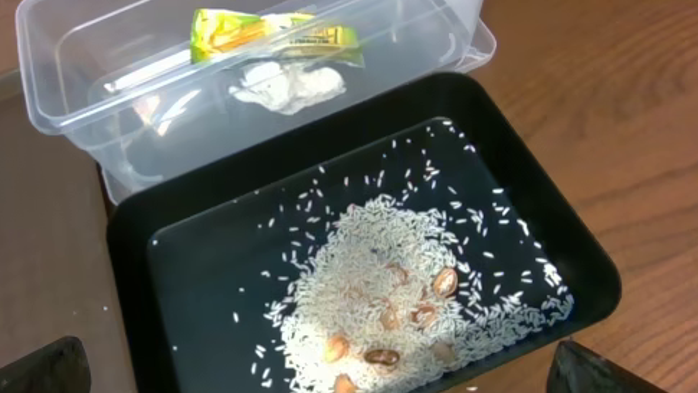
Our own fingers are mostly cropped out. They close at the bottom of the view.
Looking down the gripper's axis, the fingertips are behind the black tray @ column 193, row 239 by 22.0cm.
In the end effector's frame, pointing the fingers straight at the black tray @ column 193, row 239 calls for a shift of 8.5cm to the left and 8.6cm down.
